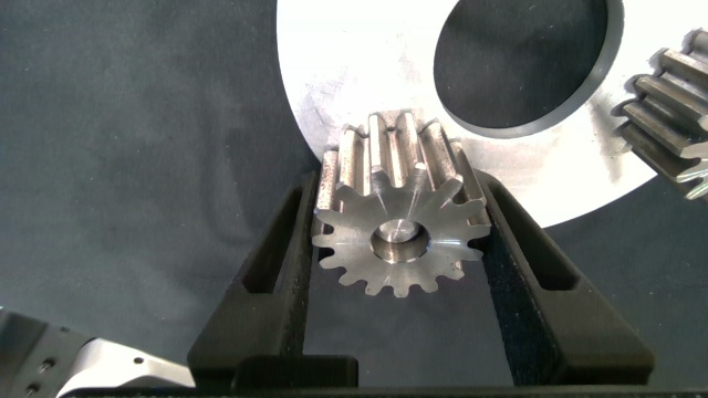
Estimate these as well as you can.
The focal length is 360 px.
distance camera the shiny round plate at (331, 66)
About 0.102 metres.

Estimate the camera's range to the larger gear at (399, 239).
The larger gear at (399, 239) sits about 0.107 metres away.

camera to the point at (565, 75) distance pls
0.108 metres from the camera.

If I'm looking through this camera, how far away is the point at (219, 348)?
Approximately 0.065 metres.

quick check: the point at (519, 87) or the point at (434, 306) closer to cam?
The point at (519, 87) is nearer.

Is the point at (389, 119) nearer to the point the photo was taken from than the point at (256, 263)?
No

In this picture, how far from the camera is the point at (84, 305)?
It's 0.187 metres away.

